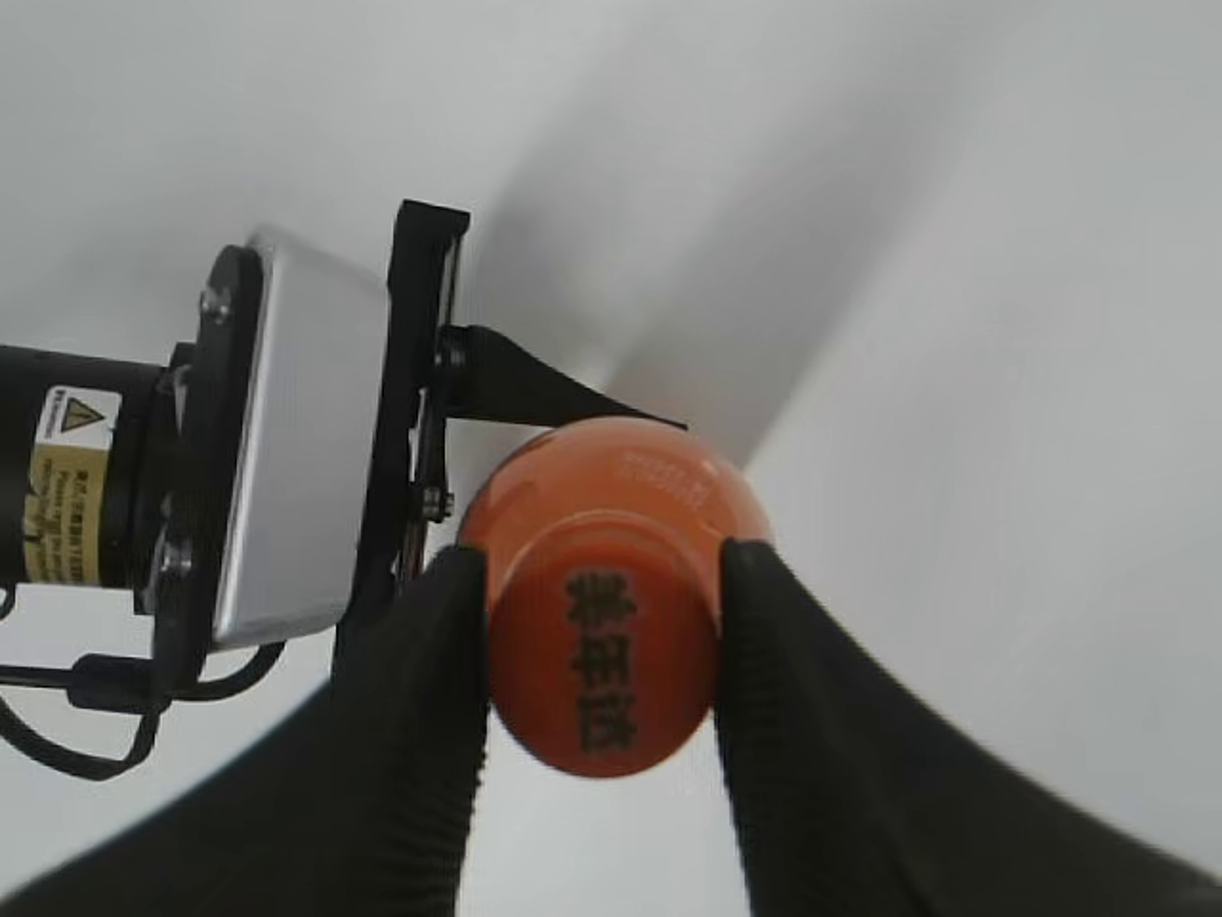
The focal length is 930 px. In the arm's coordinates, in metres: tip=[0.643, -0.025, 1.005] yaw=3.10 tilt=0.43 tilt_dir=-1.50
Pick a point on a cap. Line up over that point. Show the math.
Cap: at (602, 642)
Spot straight below the gripper: (606, 620)
Gap right in the picture ≈ -0.001 m
Gap up in the picture ≈ -0.001 m
Picture right, in the arm's axes = (cos(yaw), sin(yaw)) = (cos(3.10), sin(3.10)) = (-0.999, 0.042)
Picture up, in the arm's axes = (-sin(yaw), cos(yaw)) = (-0.042, -0.999)
Move = gap right · picture right + gap up · picture up = -0.001 · (-0.999, 0.042) + (-0.001) · (-0.042, -0.999) = (0.001, 0.001) m
Goal = tip + move = (0.643, -0.025) + (0.001, 0.001) = (0.644, -0.024) m
Distance to move = √(0.001² + 0.001²) = 0.001 m
Lined up already (within 0.02 m)? 0.001 < 0.02, so yes
